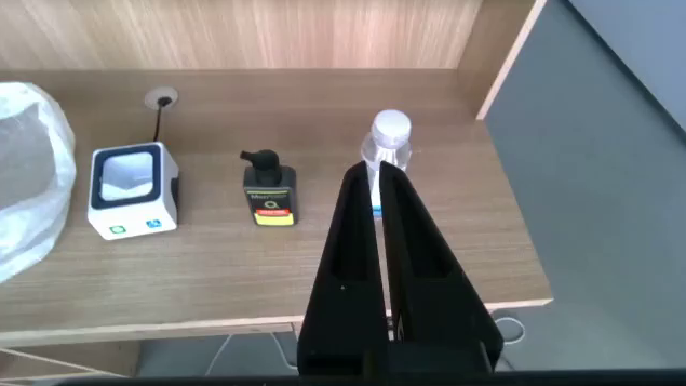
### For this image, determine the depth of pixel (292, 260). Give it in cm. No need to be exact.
49

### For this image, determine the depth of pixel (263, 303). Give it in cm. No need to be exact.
46

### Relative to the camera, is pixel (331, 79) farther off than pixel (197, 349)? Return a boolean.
False

